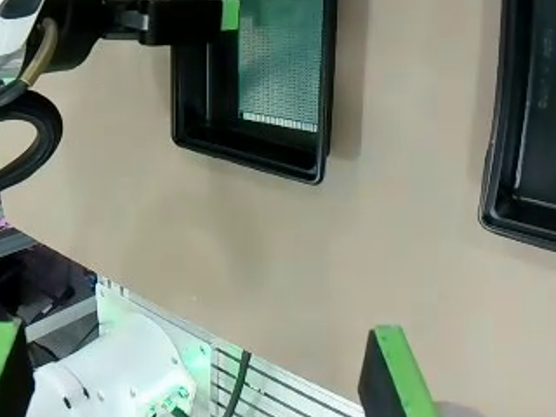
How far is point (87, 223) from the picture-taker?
0.643 meters

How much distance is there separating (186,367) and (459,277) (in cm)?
51.3

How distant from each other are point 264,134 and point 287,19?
8.8cm

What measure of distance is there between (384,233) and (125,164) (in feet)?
0.889

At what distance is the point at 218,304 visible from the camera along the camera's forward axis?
54.9 cm

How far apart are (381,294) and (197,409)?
480mm

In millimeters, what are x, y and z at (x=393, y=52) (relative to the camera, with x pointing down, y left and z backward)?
(-96, -74, -380)

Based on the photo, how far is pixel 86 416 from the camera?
28.36 inches

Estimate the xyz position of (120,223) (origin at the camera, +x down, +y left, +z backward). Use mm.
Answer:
(16, 156, -605)

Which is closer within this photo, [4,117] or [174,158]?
[4,117]

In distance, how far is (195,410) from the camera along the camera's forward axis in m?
0.828

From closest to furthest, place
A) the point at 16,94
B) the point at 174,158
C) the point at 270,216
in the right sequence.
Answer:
the point at 16,94 < the point at 270,216 < the point at 174,158

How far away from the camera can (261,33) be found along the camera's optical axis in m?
0.435

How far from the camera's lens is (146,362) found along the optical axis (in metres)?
0.803

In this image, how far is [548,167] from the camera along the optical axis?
339 mm

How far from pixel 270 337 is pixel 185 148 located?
0.175 metres

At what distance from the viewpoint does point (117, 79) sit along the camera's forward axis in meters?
0.546

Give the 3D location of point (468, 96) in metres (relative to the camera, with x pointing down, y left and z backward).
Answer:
(-0.065, -0.116, -0.358)

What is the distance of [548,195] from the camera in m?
0.343

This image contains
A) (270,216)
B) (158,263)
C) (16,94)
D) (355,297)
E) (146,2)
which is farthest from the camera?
(158,263)

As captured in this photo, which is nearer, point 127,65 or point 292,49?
point 292,49

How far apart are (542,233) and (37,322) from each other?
2.013 m

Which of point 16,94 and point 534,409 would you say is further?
point 534,409
